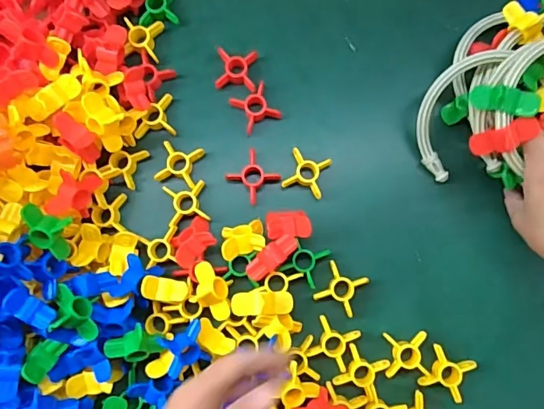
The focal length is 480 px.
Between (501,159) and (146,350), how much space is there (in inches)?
14.51

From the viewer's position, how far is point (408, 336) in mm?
473

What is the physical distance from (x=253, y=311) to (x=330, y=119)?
0.700 feet

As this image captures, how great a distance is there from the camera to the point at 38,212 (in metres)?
0.416

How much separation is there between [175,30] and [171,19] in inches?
0.52

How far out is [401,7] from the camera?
20.36 inches

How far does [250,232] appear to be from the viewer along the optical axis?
45.7 cm

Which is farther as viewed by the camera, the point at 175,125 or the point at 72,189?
the point at 175,125

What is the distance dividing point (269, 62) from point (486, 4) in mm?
242

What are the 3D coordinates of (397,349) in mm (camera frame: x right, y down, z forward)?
(121, 139, 459)

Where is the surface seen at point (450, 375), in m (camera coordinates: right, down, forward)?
(0.170, 0.163, 0.457)

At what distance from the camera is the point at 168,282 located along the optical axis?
1.484 feet

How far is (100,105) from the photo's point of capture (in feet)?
1.432

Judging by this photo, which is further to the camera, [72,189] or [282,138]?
[282,138]

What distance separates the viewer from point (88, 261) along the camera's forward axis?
44.6cm

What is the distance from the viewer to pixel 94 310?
43.1 centimetres

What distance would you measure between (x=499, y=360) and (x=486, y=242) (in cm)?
11.5

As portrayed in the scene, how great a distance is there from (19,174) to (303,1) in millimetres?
333

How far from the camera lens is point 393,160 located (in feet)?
1.623

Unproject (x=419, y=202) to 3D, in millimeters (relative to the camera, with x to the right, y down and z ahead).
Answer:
(151, -2, 487)
